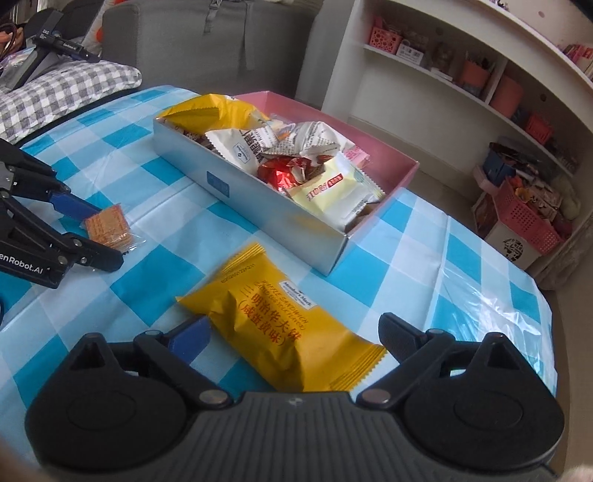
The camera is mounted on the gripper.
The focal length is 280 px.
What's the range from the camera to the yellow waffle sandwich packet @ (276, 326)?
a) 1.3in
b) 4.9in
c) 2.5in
b
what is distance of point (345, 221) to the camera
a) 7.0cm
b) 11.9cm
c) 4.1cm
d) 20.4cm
d
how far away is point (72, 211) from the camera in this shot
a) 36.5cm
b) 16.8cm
b
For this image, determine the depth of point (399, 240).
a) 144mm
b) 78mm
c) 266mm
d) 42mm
c
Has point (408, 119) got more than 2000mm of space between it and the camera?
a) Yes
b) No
b
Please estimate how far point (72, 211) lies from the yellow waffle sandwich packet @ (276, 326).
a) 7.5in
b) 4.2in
a
